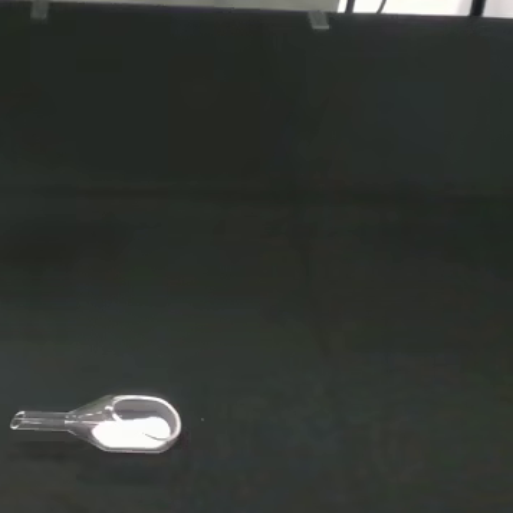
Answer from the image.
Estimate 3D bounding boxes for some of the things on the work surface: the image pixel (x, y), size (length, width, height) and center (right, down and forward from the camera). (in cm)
clear glass flask: [145, 424]; [10.7, 2.9, 1.8]; [-10.1, 10.5, 55.2] cm

